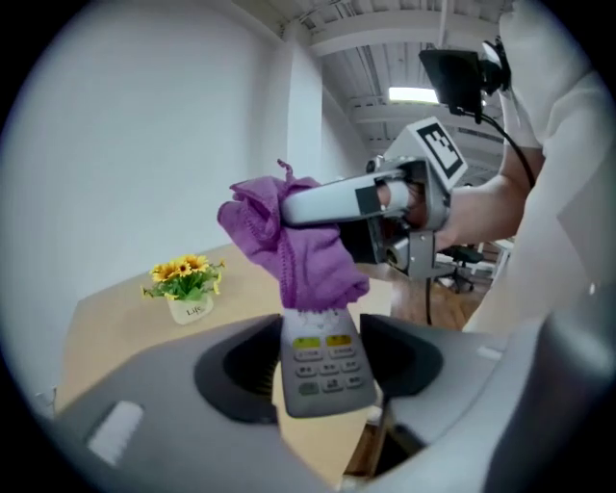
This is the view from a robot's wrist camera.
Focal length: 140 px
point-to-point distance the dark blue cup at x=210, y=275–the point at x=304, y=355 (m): no dark blue cup in this image
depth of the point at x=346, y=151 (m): 2.38
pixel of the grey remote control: x=322, y=363
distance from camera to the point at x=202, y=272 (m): 0.31
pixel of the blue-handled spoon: not in the image
